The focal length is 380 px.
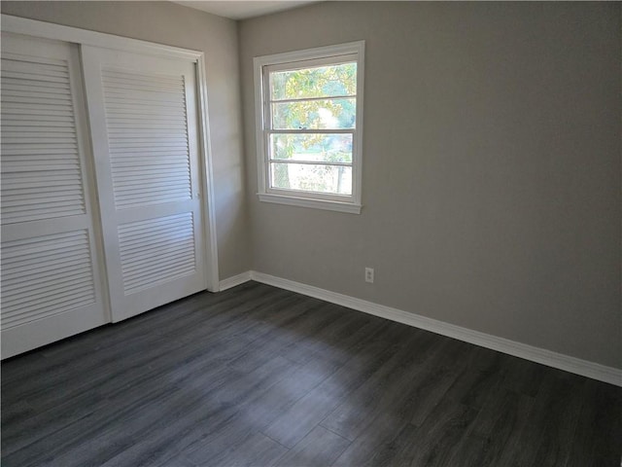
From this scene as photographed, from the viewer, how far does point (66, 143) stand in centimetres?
258

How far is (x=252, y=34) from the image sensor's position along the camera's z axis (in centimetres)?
343

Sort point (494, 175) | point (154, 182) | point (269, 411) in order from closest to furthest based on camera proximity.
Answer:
1. point (269, 411)
2. point (494, 175)
3. point (154, 182)

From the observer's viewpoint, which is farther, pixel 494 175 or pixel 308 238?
pixel 308 238

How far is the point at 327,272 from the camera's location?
11.3 feet

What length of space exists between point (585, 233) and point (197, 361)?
2512 mm

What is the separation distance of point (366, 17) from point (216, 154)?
5.52 feet

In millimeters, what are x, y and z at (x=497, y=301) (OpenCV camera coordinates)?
(1266, 459, 2613)

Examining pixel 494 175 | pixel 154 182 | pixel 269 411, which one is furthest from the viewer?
pixel 154 182

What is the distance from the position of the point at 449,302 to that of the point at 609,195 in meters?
1.18

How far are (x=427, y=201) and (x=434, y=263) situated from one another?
1.50 ft

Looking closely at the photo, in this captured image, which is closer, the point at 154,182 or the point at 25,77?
the point at 25,77

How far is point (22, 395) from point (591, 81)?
11.9 feet

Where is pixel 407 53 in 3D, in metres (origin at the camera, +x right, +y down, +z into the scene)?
(0.67, -1.25, 2.66)

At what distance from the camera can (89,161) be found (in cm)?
271

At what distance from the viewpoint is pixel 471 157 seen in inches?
99.6

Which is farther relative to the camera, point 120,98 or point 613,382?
point 120,98

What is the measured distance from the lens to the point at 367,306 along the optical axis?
324 cm

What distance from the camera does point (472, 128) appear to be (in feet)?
8.20

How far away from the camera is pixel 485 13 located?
2.33 metres

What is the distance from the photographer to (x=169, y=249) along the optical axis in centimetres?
331

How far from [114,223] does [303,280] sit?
5.51 feet

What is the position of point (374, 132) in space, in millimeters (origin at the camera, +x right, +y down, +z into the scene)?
(483, -763, 2914)
